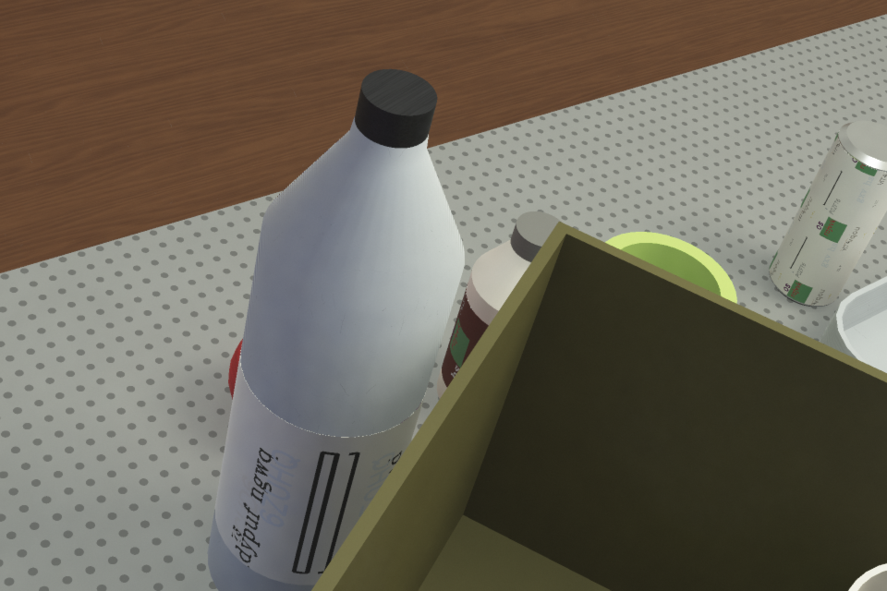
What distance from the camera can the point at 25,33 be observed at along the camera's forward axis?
223.6cm

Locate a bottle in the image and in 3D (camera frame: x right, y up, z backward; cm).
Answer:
(335, 343), at (-4.4, -2.0, -56.9)

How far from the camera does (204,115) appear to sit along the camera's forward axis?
85.92 inches

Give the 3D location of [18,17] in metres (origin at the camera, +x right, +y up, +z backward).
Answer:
(-0.697, 0.457, -2.264)

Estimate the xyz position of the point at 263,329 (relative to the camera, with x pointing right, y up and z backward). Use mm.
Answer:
(-77, -14, -589)

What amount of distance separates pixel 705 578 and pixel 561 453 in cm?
10.3

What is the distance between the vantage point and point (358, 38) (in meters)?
2.43

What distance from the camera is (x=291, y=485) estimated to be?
2.080 feet

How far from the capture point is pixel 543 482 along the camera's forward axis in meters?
0.74

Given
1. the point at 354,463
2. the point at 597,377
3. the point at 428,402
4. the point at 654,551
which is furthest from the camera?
the point at 428,402

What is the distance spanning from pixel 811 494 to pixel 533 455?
147mm

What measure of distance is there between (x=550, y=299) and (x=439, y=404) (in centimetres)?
13.9

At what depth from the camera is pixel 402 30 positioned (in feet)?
8.15

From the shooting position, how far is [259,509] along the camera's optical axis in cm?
65.5

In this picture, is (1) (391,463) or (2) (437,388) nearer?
(1) (391,463)

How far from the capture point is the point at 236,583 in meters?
0.70

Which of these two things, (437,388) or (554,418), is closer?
(554,418)

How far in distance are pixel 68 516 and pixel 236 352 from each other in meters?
0.13
